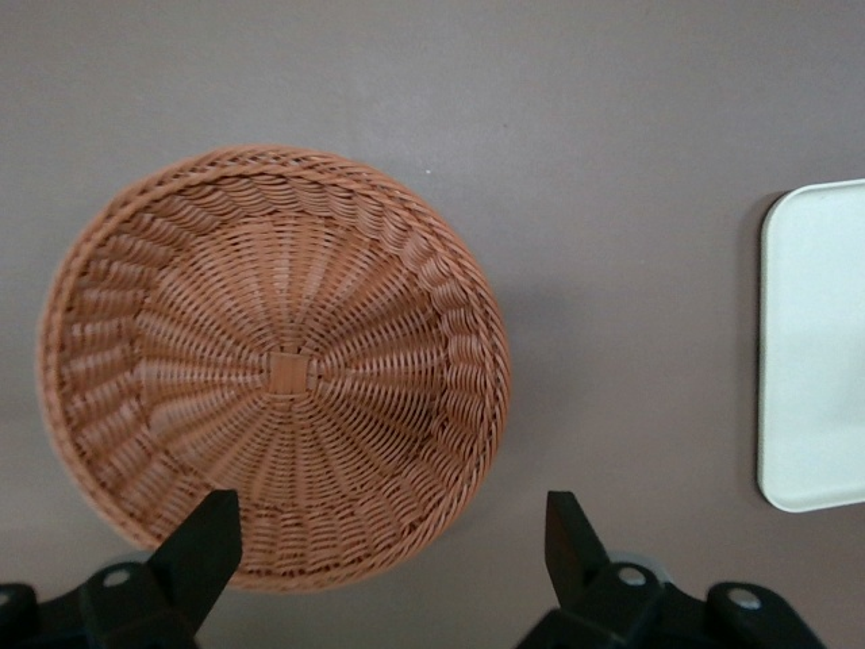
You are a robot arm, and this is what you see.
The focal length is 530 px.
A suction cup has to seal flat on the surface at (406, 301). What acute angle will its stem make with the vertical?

6°

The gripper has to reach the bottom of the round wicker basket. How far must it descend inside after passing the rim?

44 millimetres

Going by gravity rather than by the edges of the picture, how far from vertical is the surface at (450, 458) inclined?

32°

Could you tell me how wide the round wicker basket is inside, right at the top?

274 millimetres

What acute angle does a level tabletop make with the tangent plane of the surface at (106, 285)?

58°

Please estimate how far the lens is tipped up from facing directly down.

11°

